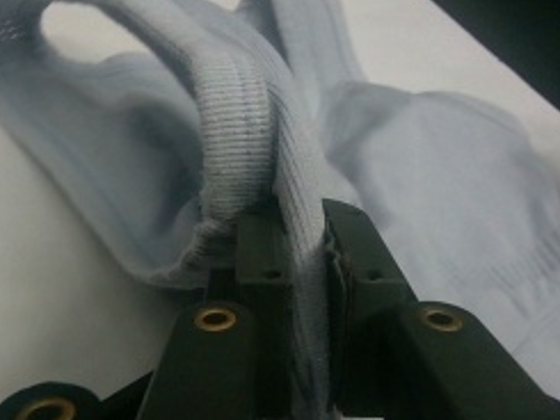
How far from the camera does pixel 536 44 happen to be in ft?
1.51

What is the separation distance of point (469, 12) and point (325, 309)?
0.47 m

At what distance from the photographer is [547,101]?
442 mm

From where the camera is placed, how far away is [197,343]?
0.07 m

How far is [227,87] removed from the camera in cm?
10.8

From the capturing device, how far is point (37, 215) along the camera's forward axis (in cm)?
19.0

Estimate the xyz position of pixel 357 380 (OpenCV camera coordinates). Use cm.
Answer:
(1.3, 2.9, 8.4)

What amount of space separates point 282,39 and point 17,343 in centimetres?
21.5

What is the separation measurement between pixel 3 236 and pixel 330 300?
142 millimetres

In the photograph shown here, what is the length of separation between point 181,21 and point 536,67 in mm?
425

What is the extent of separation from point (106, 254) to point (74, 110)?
72 mm

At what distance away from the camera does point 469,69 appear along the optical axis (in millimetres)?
422

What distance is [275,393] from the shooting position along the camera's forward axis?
0.269 ft

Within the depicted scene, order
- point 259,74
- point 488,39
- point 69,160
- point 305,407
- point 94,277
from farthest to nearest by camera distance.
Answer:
point 488,39 > point 69,160 > point 94,277 > point 259,74 > point 305,407

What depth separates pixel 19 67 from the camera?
0.23m

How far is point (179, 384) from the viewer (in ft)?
0.20

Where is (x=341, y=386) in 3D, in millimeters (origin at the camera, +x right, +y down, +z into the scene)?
(10, 30, 85)

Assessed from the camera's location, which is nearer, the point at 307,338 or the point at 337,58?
the point at 307,338

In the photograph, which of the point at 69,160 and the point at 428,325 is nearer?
the point at 428,325

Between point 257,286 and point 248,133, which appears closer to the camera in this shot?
point 257,286

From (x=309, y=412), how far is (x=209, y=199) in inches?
2.02

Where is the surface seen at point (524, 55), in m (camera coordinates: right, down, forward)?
(0.220, -0.139, 0.463)

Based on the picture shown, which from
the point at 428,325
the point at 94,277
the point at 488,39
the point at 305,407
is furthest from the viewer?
the point at 488,39
